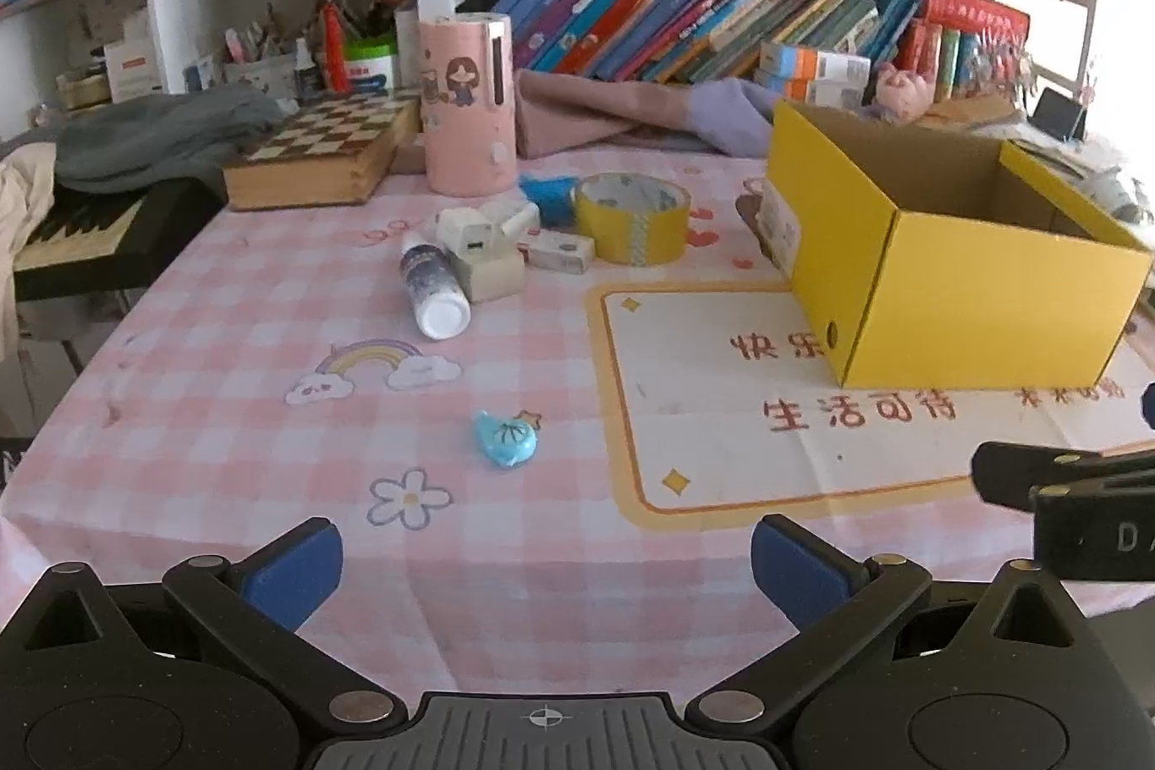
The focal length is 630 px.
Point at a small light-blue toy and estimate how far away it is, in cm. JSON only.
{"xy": [507, 437], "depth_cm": 30.5}
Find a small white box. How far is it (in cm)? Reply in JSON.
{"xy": [562, 251], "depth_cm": 44.6}
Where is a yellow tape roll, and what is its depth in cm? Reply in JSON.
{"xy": [632, 217], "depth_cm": 43.8}
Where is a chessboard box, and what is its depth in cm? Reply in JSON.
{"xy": [319, 158], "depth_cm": 52.6}
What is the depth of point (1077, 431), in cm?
31.3
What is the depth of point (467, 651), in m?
0.31
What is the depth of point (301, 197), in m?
0.55
